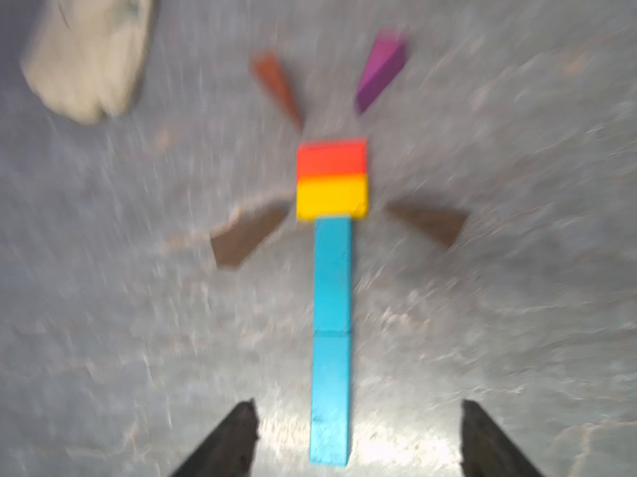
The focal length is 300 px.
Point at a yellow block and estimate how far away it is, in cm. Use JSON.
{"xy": [329, 195], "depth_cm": 25.7}
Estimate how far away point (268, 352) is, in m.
0.260
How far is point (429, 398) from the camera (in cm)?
23.7
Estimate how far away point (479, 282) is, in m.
0.243
